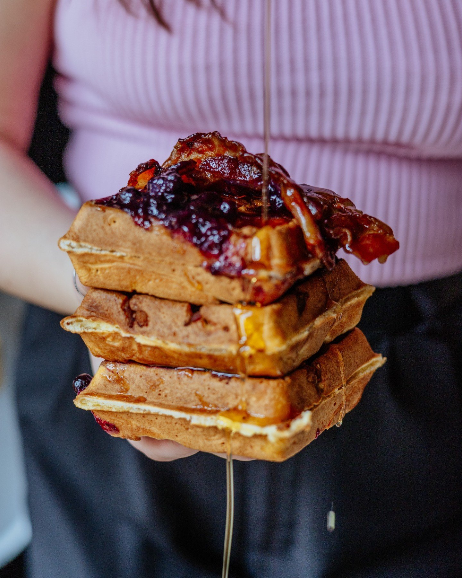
1. Please give distance of the bottom waffle seen at [233, 403] from the stack of waffle seen at [219, 307]. Answer in a sentence.
The straight-line distance between the bottom waffle seen at [233, 403] and the stack of waffle seen at [219, 307] is 40 mm.
2. distance from camera to the golden brown waffle seen at [223, 327]? Answer in a sentence.
From the lens, the golden brown waffle seen at [223, 327] is about 323 mm away.
3. How much distance separates the camera from the top waffle seen at [216, 230]? Answer in a sentence.
The top waffle seen at [216, 230] sits 311 mm from the camera.
4. Camera distance of the stack of waffle seen at [219, 307]? Answer in a sentence.
The range from the camera to the stack of waffle seen at [219, 307] is 324 mm.
5. What's the depth to the bottom waffle seen at [233, 403]? Answer in a sentence.
Along the camera's viewing axis, the bottom waffle seen at [233, 403] is 332 mm out.
6. Checking: how far is point [243, 195] from my camera right now? Answer in a sentence.
From the look of it, point [243, 195] is 346 mm from the camera.
7. Tell me the distance from the viewpoint to point [221, 441]. Tell me briefly.
The camera sees point [221, 441] at a depth of 342 mm.
